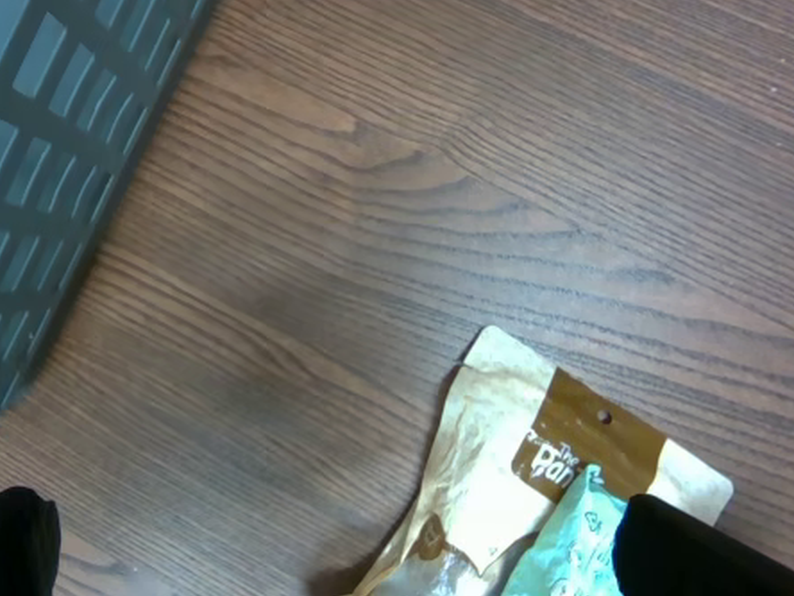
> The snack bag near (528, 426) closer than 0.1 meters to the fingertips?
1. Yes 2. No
2.
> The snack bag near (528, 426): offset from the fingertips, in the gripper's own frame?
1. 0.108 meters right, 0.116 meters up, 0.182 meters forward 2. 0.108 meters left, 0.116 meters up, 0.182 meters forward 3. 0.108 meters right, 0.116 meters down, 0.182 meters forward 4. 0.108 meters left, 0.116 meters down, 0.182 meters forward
3.
